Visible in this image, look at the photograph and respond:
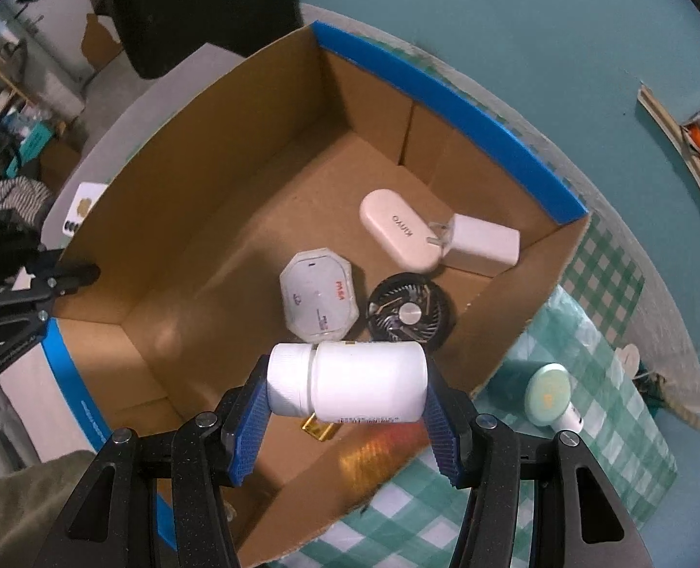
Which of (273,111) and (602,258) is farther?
(602,258)

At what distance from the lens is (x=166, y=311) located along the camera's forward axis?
0.783 ft

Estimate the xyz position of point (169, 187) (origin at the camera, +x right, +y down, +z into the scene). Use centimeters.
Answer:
(-13.5, -7.4, 18.8)

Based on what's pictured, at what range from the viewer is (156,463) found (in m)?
0.059

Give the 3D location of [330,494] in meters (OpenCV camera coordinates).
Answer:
(-0.010, 0.113, 0.132)

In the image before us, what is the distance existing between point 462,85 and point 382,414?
85.3 cm

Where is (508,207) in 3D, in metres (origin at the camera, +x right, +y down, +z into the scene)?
(0.110, -0.053, 0.183)

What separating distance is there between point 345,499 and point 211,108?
0.247 metres

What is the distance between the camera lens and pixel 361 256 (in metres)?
0.241

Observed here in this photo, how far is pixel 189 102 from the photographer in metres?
0.147

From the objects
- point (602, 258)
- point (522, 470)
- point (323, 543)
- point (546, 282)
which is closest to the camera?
point (522, 470)

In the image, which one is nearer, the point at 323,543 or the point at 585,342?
the point at 323,543

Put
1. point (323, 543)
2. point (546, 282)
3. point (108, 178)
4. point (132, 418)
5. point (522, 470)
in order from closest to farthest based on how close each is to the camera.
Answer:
point (522, 470) < point (546, 282) < point (132, 418) < point (323, 543) < point (108, 178)

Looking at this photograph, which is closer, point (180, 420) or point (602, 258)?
point (180, 420)

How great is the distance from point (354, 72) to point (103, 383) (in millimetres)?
304

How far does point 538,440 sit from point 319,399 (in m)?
0.077

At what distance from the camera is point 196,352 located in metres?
0.232

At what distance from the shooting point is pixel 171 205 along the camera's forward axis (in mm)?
202

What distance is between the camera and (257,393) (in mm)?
92

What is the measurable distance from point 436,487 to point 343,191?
0.890ft

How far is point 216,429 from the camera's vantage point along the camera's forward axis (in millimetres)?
71

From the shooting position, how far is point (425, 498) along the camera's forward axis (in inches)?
8.08

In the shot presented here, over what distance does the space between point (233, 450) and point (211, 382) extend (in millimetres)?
187
